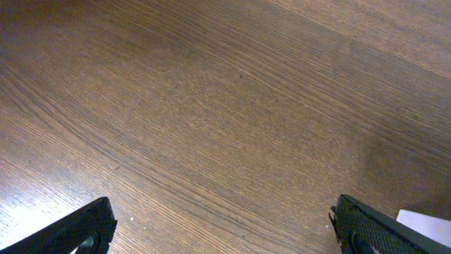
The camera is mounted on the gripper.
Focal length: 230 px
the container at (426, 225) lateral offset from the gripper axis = Right 17.9 cm.
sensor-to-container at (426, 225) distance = 20.2 cm.
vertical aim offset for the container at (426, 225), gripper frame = Down 9.5 cm.
